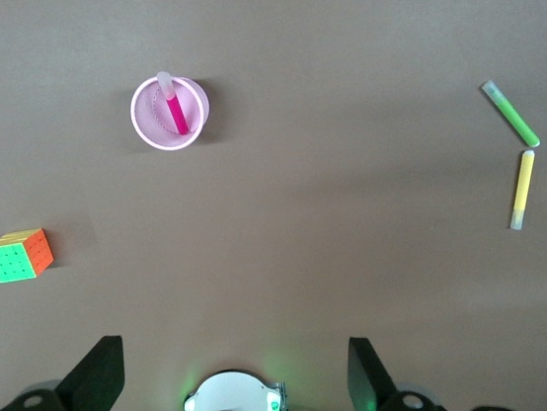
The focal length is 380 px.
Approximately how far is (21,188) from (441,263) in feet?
2.301

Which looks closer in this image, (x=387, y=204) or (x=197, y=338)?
(x=387, y=204)

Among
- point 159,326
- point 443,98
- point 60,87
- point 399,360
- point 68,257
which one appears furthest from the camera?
point 399,360

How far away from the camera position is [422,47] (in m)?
0.551

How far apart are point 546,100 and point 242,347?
25.10 inches

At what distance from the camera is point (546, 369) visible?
0.758m

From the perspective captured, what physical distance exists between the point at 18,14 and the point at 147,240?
362 mm

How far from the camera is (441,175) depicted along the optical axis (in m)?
0.615

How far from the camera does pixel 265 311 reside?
67.8cm

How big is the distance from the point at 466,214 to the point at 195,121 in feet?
1.511

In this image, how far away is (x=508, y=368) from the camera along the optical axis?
0.751 m

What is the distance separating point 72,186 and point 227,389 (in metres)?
0.452

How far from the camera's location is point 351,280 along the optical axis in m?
0.667

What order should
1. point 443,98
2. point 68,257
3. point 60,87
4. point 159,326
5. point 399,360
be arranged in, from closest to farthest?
point 60,87 < point 443,98 < point 68,257 < point 159,326 < point 399,360

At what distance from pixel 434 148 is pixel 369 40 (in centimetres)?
19.3

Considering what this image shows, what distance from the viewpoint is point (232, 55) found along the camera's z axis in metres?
0.539

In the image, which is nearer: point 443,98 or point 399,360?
point 443,98

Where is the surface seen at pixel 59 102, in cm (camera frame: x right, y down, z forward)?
(-31.0, -14.9, 54.4)

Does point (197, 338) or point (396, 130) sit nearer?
point (396, 130)

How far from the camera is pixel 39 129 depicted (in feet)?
1.819

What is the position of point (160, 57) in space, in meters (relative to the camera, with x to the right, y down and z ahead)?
(-0.159, -0.206, 0.534)

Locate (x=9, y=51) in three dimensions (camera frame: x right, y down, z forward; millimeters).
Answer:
(-366, -213, 519)

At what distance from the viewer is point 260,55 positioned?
1.776 feet
